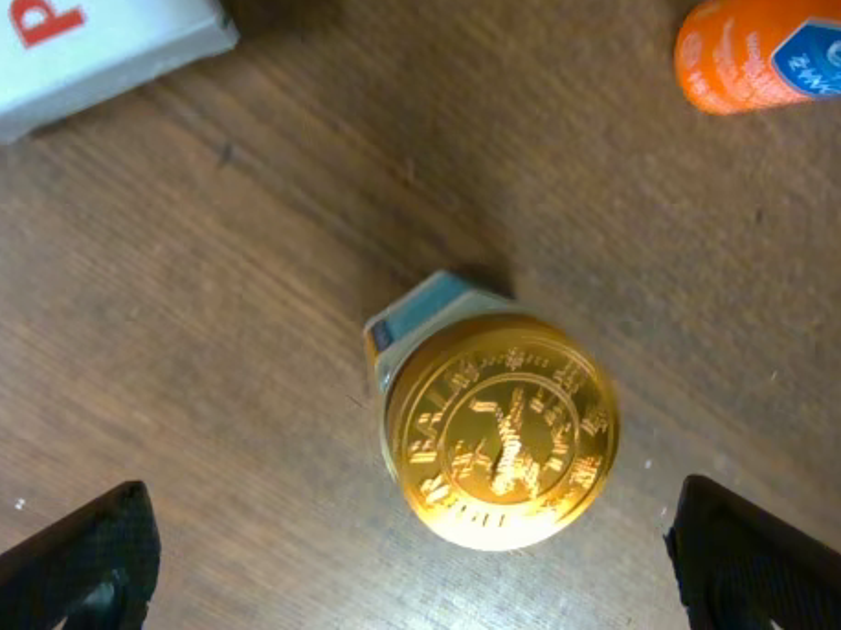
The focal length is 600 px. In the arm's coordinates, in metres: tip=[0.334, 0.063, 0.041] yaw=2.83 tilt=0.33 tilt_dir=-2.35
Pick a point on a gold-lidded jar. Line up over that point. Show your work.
Gold-lidded jar: pixel (502, 408)
Spot straight below the gripper: (414, 508)
Gap right in the image: about 0.015 m
Gap up in the image: about 0.016 m
Image right, in the arm's axes = (cos(yaw), sin(yaw)) = (cos(2.83), sin(2.83)) = (-0.952, 0.307)
Image up, in the arm's axes = (-sin(yaw), cos(yaw)) = (-0.307, -0.952)
Move = gap right * image right + gap up * image up = 0.015 * (-0.952, 0.307) + 0.016 * (-0.307, -0.952) = (-0.019, -0.011) m
Goal = tip + move = (0.334, 0.063) + (-0.019, -0.011) = (0.315, 0.052) m
Distance to move = sqrt((-0.019)^2 + (-0.011)^2) = 0.022 m
Lined up to begin with (within 0.02 m)? 0.022 >= 0.02, so no
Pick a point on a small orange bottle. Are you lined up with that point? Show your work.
Small orange bottle: pixel (816, 33)
Spot straight below the gripper: (414, 508)
Gap right in the image: about 0.072 m
Gap up in the image: about 0.079 m
Image right, in the arm's axes = (cos(yaw), sin(yaw)) = (cos(2.83), sin(2.83)) = (-0.952, 0.307)
Image up, in the arm's axes = (-sin(yaw), cos(yaw)) = (-0.307, -0.952)
Move = gap right * image right + gap up * image up = 0.072 * (-0.952, 0.307) + 0.079 * (-0.307, -0.952) = (-0.093, -0.053) m
Goal = tip + move = (0.334, 0.063) + (-0.093, -0.053) = (0.241, 0.010) m
Distance to move = sqrt((-0.093)^2 + (-0.053)^2) = 0.107 m
Lined up (within 0.02 m)? 0.107 >= 0.02, so no
